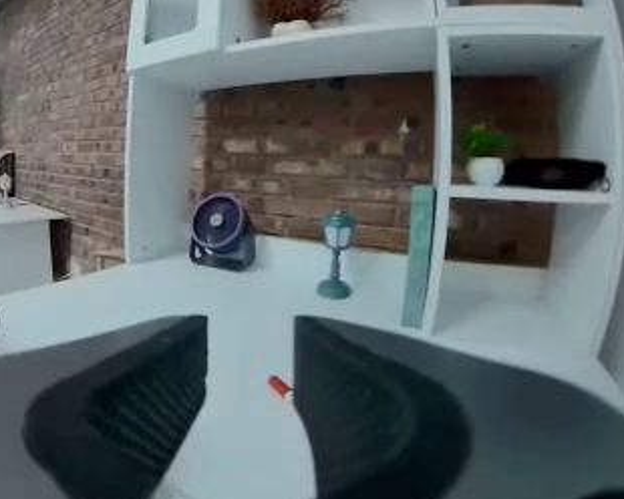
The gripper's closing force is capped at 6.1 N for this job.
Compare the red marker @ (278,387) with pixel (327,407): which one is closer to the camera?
pixel (327,407)
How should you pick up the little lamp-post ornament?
Grip it gently around its slim post and lift it straight up, keeping it upright so the lantern top doesn't knock into anything.
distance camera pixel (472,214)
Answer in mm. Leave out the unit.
733
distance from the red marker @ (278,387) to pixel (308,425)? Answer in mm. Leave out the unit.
296
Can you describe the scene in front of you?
I'm looking at a white desk with built-in shelves, set against a brick wall. A few small items stand on the desk and shelves, and my dark gripper fingers are in the foreground. Another white piece of furniture is partly visible off to the left.
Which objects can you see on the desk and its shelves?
I can see a small fan, a miniature green street lamp, a tall teal object, a small red and white item, a potted plant, a black pouch-like item and some reddish-brown dried foliage.
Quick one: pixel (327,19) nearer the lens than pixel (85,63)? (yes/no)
yes
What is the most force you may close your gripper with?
I may close my gripper with at most 6.1 N.
